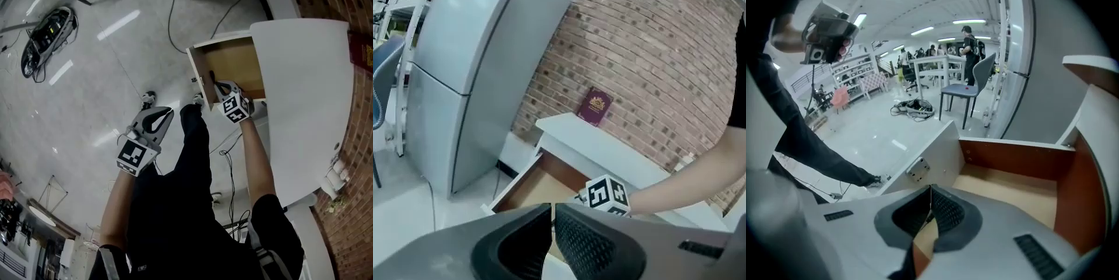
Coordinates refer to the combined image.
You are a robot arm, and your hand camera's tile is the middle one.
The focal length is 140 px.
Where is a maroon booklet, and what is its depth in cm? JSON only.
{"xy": [593, 107], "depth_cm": 86.0}
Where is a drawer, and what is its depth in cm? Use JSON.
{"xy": [529, 187], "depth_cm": 51.3}
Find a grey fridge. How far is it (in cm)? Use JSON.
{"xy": [473, 38], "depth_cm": 40.3}
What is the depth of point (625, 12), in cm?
69.0
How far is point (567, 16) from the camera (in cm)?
80.7
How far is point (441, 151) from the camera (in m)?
0.597
